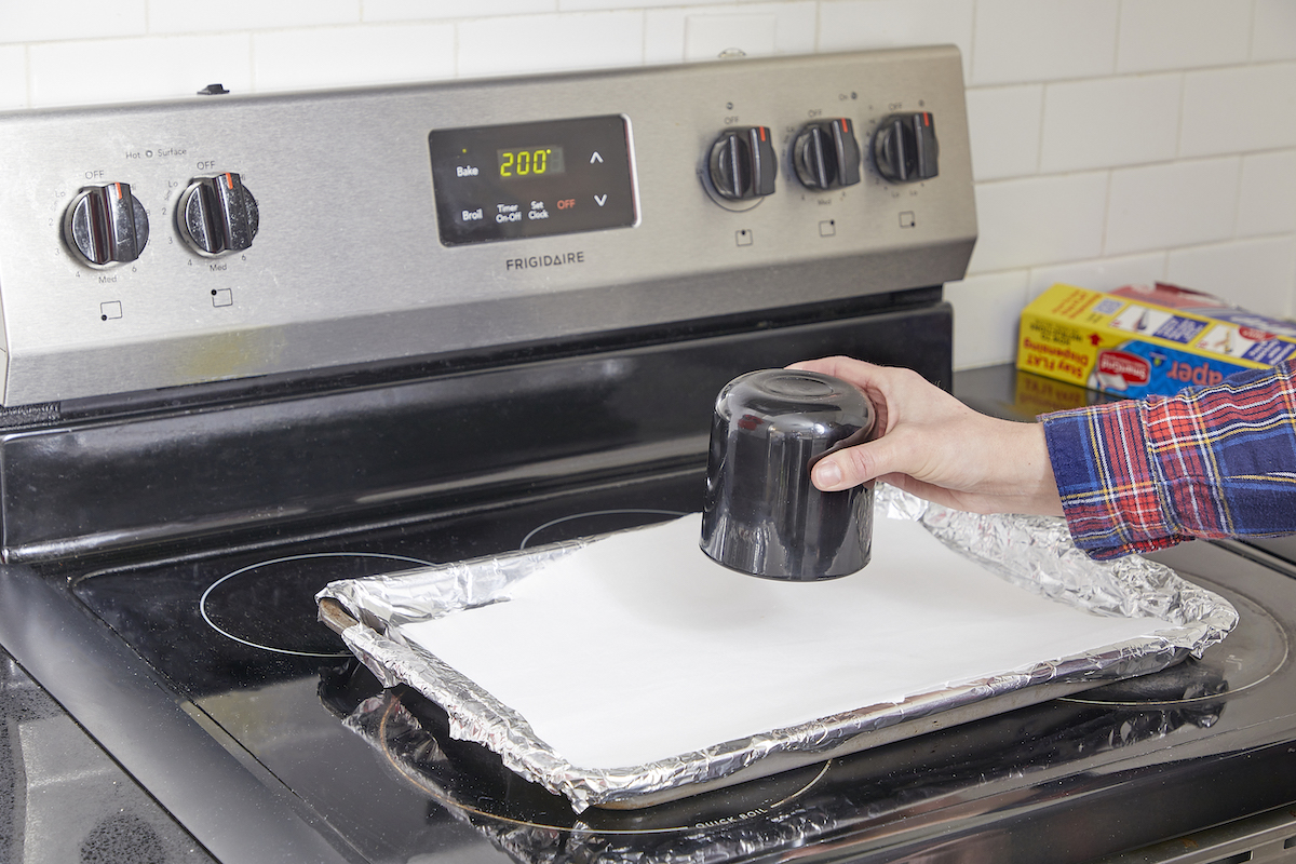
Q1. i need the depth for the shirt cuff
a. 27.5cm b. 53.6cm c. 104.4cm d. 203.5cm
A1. c.

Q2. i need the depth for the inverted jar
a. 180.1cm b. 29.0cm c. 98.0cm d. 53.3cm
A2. c.

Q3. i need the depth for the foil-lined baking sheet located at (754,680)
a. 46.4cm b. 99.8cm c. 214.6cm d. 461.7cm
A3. b.

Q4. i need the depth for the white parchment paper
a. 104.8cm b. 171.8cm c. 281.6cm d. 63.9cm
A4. a.

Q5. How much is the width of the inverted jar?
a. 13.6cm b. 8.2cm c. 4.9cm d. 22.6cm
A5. b.

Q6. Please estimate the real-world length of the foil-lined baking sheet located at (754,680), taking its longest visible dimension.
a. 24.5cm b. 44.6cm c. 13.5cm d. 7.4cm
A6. b.

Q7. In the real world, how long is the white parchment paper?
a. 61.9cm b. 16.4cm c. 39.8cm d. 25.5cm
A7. c.

